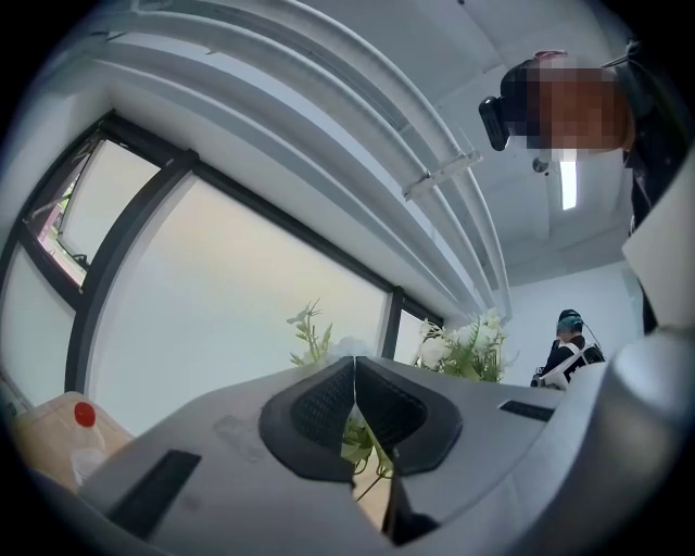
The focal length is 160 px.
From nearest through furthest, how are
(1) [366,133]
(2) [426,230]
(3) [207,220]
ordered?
1. (1) [366,133]
2. (3) [207,220]
3. (2) [426,230]

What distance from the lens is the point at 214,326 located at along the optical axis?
0.58 meters

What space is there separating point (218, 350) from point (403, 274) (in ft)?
3.77

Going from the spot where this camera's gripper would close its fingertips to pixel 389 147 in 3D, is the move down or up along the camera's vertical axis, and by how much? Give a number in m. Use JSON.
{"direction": "up", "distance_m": 0.622}

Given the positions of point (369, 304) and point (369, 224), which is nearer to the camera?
point (369, 224)

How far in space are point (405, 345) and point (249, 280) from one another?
4.572 ft

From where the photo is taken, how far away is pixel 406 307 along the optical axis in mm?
1378

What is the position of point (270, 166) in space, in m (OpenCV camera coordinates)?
(-0.332, -0.468, 0.578)

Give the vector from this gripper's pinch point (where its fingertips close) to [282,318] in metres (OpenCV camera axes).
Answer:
(-0.347, 0.160, 0.677)

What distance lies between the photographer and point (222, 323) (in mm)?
609

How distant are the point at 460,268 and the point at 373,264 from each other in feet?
2.67

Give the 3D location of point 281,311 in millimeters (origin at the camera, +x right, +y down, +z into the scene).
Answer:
(-346, 176, 793)

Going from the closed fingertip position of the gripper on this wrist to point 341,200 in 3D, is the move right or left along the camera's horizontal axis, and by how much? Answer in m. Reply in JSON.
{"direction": "left", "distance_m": 0.046}

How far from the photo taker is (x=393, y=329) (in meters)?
1.18

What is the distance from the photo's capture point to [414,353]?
4.926ft

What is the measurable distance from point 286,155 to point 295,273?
587mm

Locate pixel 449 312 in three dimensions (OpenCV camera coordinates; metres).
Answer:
(1.039, 0.370, 1.539)

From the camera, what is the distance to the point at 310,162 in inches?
26.80

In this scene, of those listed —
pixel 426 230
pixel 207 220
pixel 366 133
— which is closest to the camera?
pixel 366 133

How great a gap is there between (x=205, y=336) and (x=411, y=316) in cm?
157.4

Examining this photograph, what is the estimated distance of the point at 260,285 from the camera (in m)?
0.75

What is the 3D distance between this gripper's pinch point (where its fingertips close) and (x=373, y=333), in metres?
1.11

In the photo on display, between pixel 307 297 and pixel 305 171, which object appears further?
pixel 307 297

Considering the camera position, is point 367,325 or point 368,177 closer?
point 368,177

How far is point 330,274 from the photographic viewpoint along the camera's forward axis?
102.6 cm

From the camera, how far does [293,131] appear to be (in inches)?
23.63

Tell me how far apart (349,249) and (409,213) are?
0.43 metres
